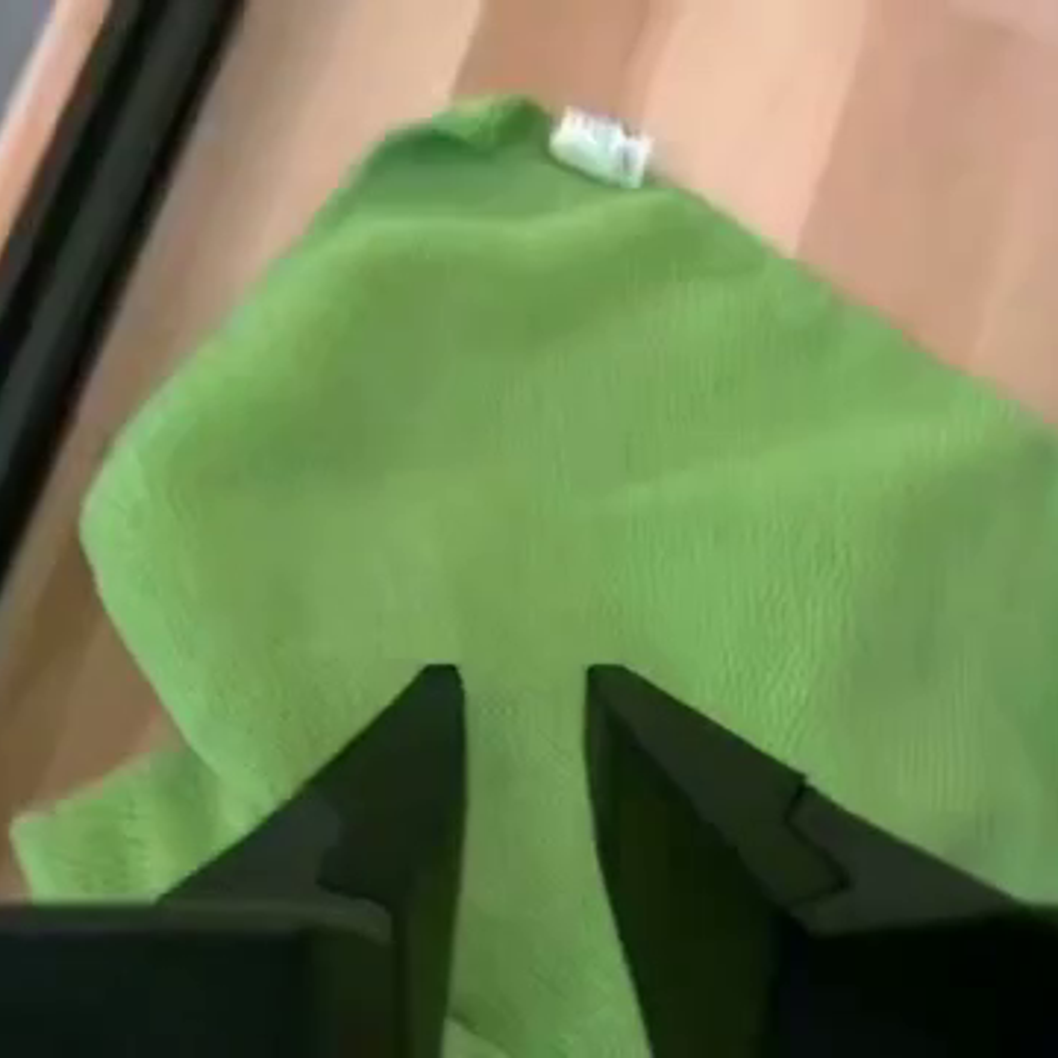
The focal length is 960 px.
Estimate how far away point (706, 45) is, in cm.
22.4
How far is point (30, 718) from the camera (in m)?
0.201
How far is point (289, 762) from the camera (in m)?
0.172
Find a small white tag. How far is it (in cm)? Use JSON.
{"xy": [601, 142], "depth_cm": 21.3}
